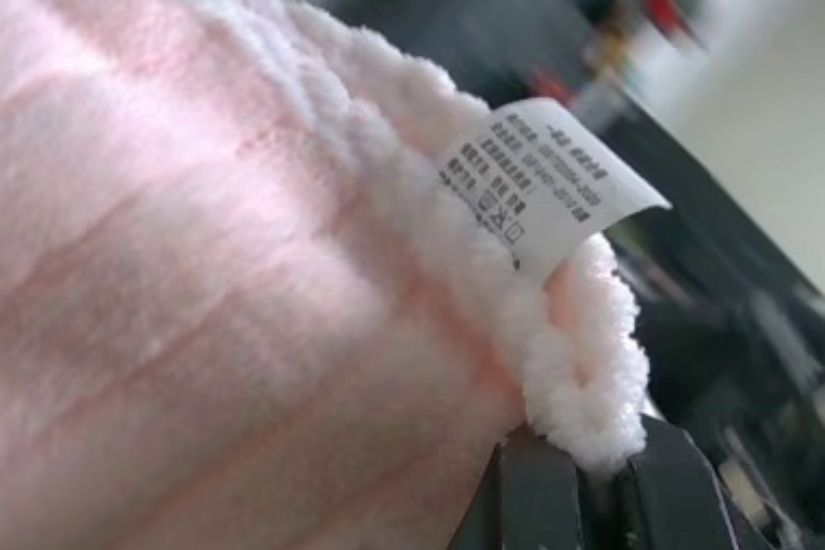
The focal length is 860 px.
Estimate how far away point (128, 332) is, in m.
0.087
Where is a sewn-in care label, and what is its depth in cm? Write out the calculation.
Location: (546, 185)
Edge pixels: (492, 235), (600, 141)
Apparent size = √((600 - 492)² + (235 - 141)²) = 143 px
Physical size ≈ 1.8 cm
Depth = focal length × physical size / apparent size = 860 × 1.8 / 143 = 10.8 cm
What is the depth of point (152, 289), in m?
0.089
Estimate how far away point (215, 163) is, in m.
0.100
